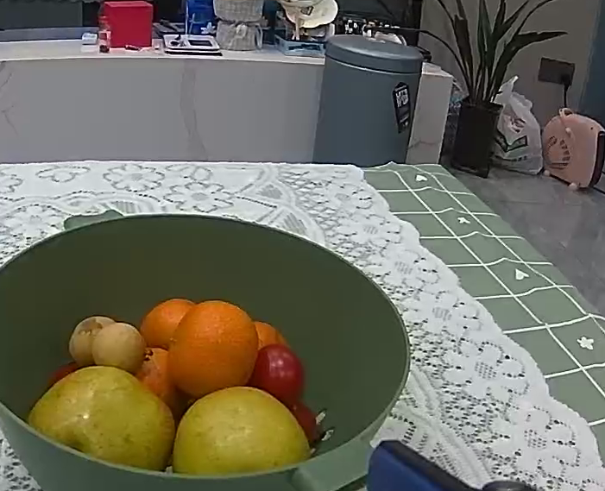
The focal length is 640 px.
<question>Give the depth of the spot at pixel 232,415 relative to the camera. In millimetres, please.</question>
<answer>Approx. 258 millimetres</answer>
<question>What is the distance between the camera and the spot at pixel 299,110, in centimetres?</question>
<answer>Approx. 175.4 centimetres</answer>
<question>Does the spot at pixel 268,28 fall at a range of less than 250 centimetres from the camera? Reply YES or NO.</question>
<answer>YES</answer>
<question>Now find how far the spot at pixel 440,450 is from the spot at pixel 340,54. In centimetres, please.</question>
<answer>Approx. 133.5 centimetres</answer>
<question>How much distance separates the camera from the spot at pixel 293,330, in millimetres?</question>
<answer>Approx. 360 millimetres</answer>
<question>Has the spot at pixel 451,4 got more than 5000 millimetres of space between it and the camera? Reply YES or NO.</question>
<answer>NO</answer>
